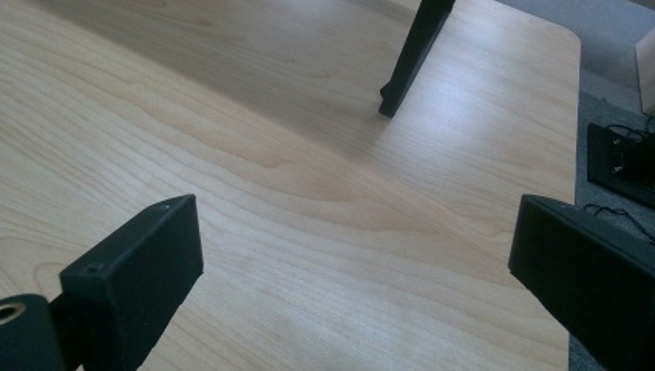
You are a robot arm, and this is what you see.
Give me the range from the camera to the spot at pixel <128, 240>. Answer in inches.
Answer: 2.6 inches
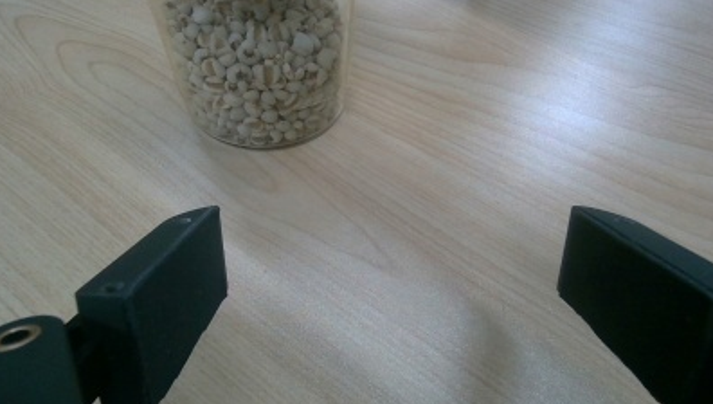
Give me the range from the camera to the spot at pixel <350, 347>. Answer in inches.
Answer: 4.4 inches
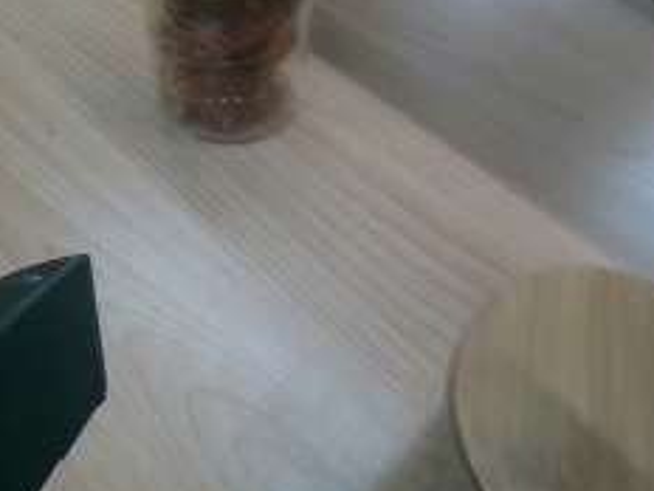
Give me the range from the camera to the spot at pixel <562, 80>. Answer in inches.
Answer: 11.8 inches
